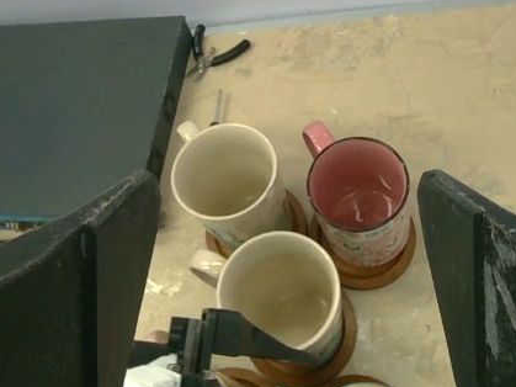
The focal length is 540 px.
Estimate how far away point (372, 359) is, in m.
0.496
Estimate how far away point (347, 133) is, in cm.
62.7
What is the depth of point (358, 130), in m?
0.628
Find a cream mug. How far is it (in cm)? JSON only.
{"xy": [228, 189], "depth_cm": 52.6}
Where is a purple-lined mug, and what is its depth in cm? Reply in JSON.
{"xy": [358, 183], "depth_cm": 49.2}
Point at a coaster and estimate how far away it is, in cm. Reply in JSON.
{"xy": [304, 381], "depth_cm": 48.8}
